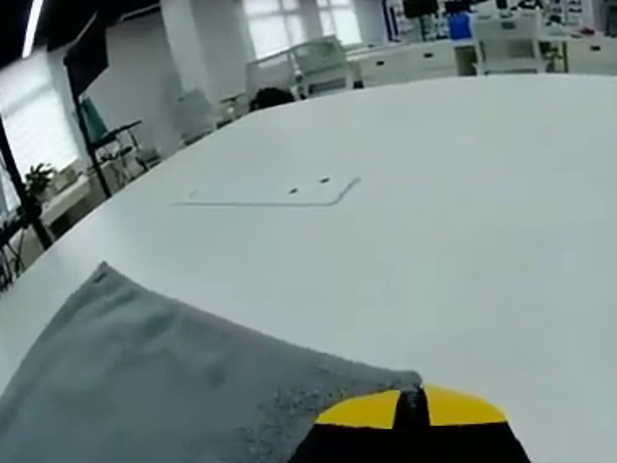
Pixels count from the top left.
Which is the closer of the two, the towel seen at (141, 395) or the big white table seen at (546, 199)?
The towel.
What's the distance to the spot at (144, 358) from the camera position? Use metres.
Around 0.19 metres.
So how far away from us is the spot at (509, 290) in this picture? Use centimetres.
Around 15 centimetres.
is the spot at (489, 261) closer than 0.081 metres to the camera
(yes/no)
No.
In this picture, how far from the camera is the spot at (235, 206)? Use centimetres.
Around 38 centimetres.
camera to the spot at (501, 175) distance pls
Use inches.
Around 10 inches.
